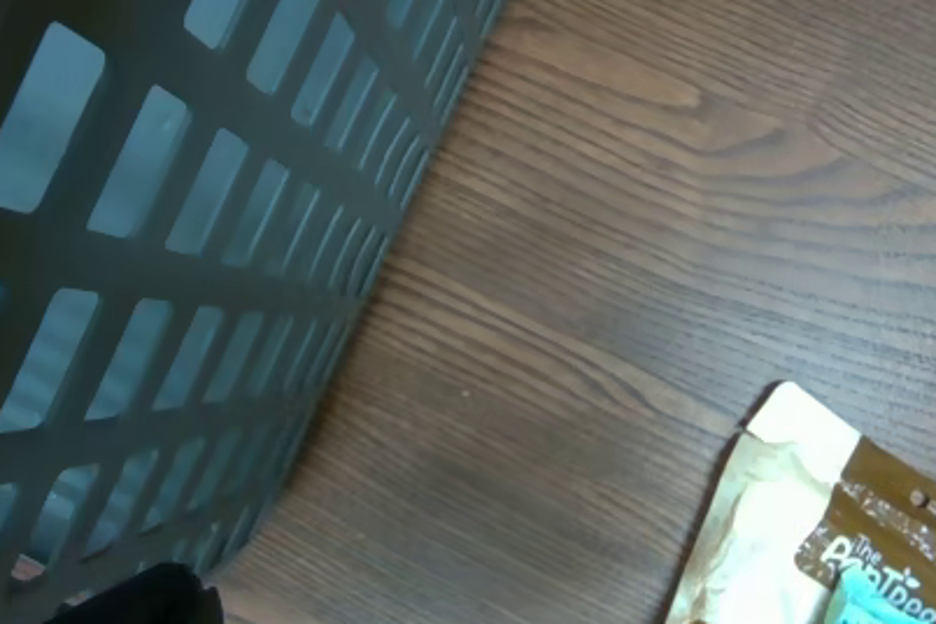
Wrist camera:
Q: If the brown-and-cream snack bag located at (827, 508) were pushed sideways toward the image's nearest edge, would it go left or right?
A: Right.
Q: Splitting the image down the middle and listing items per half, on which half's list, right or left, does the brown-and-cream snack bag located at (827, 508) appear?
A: Right.
